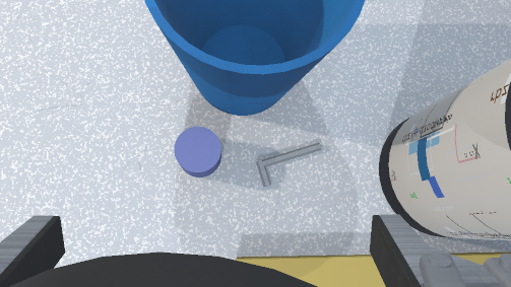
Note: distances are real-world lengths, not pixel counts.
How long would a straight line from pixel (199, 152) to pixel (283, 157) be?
roughly 2 inches
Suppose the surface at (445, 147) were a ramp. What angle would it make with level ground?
roughly 90°
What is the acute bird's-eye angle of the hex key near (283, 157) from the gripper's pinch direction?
roughly 17°
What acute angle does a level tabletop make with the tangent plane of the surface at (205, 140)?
roughly 0°
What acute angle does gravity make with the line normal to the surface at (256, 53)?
roughly 0°
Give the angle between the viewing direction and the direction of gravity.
roughly 11°
